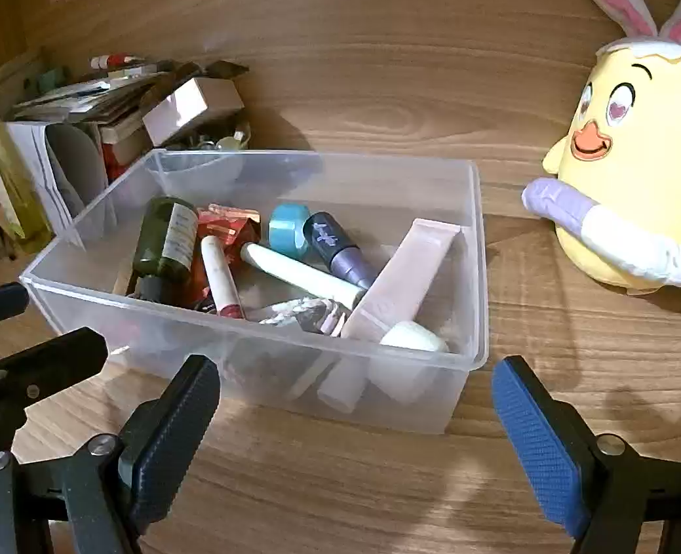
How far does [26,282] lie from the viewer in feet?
0.628

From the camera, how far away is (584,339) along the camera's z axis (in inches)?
8.86

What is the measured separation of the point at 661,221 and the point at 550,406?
0.565ft

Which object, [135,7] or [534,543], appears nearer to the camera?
[534,543]

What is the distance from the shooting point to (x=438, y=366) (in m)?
0.144

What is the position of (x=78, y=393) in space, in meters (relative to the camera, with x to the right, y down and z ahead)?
(-0.175, 0.080, 0.222)

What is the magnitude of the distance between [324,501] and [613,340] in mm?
202

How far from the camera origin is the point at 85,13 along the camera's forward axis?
1.095 ft

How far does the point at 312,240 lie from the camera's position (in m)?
0.282

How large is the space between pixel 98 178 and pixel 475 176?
1.097ft

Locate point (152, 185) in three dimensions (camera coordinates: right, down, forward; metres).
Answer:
(-0.157, -0.074, 0.306)

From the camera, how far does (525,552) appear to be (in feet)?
0.459

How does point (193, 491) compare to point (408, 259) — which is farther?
point (408, 259)

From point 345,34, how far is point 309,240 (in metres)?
0.189

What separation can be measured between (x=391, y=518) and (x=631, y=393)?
6.22 inches

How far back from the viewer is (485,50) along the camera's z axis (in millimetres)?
286

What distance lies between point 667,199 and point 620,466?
18.7 cm

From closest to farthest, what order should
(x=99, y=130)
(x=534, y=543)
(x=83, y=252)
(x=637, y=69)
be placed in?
(x=534, y=543) → (x=637, y=69) → (x=83, y=252) → (x=99, y=130)

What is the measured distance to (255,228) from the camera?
30.3cm

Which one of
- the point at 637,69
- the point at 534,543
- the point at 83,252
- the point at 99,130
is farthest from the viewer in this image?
the point at 99,130

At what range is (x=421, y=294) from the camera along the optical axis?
233 millimetres

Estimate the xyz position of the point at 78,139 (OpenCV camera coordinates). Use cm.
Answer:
(-24.1, -12.2, 29.8)

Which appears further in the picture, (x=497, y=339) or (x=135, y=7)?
(x=135, y=7)
